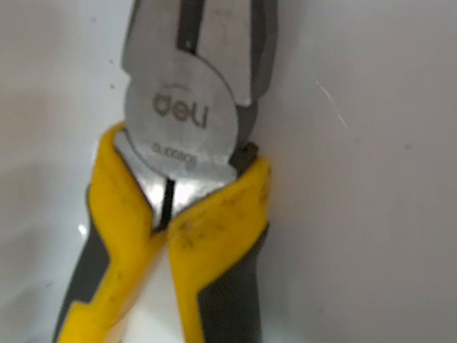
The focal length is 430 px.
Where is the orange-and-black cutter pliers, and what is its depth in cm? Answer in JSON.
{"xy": [179, 174], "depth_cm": 7.5}
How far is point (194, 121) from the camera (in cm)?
7.1
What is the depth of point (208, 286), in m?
0.077
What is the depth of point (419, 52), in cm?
7.1
